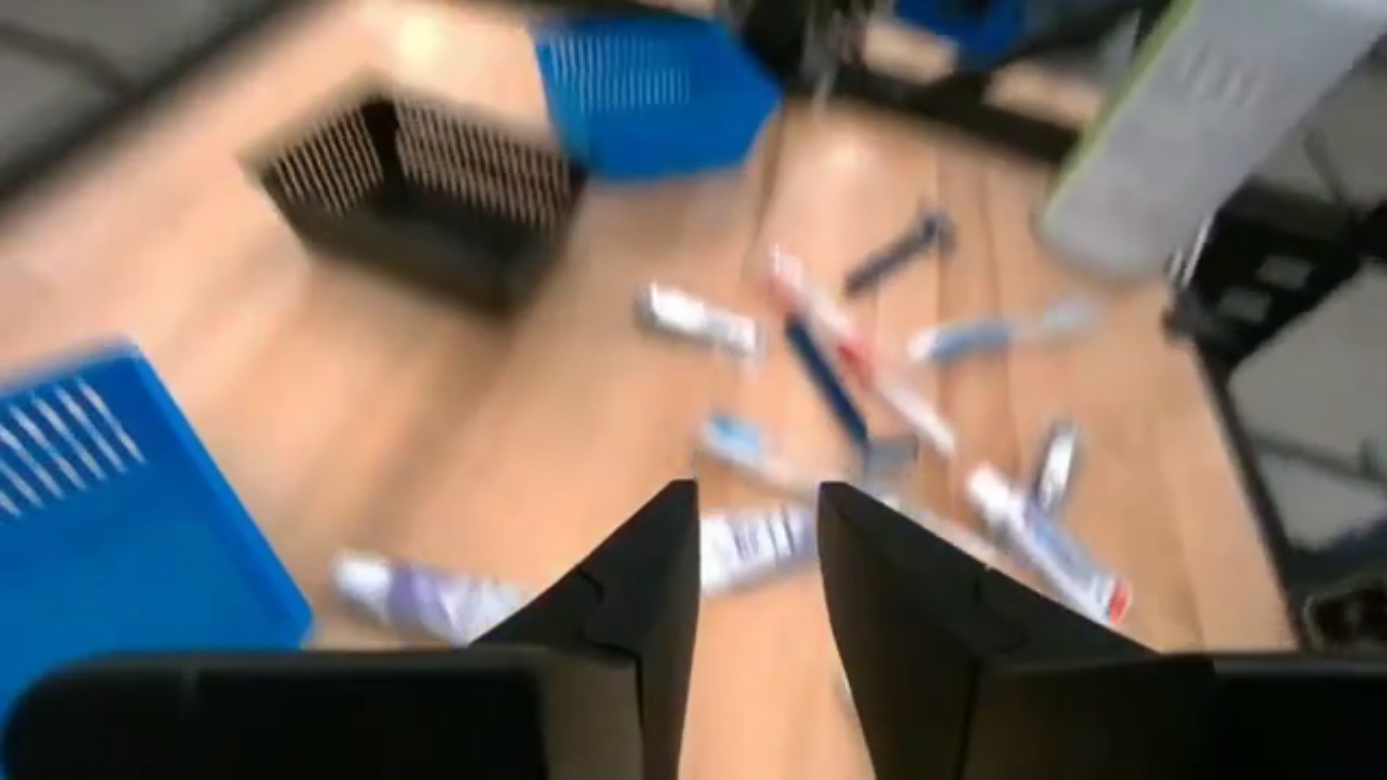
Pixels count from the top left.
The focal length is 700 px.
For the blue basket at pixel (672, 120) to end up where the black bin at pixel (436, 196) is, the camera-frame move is 14.9 centimeters left, 5.5 centimeters down and 1.9 centimeters back.
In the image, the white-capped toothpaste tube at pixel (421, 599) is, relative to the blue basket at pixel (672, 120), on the left.
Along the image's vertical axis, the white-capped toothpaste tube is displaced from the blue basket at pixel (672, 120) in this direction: down.
